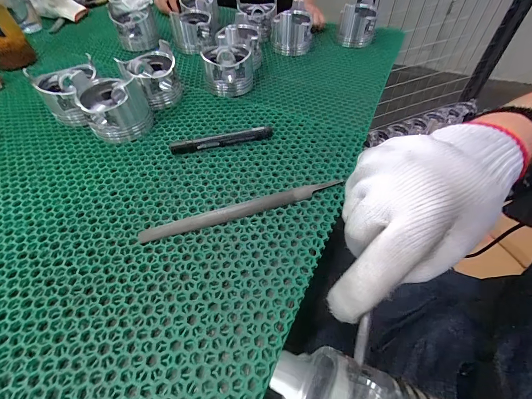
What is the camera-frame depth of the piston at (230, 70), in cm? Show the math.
Edges: (203, 70), (254, 70)
True size across the line of sight ≈ 8.7 cm
Apparent size = 254 − 203 = 51 px
Focal length ≈ 280 px
Distance = focal length × true size ÷ apparent size = 280 × 8.7 ÷ 51 = 47.8 cm
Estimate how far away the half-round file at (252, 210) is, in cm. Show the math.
Edges: (138, 239), (343, 181)
True size across the line of sight ≈ 25.0 cm
Apparent size = √((343 − 138)² + (239 − 181)²) = 213 px
Distance = focal length × true size ÷ apparent size = 280 × 25.0 ÷ 213 = 32.9 cm
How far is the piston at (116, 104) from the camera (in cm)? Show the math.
Edges: (75, 104), (148, 104)
True size across the line of sight ≈ 10.7 cm
Apparent size = 148 − 75 = 73 px
Distance = focal length × true size ÷ apparent size = 280 × 10.7 ÷ 73 = 41.0 cm
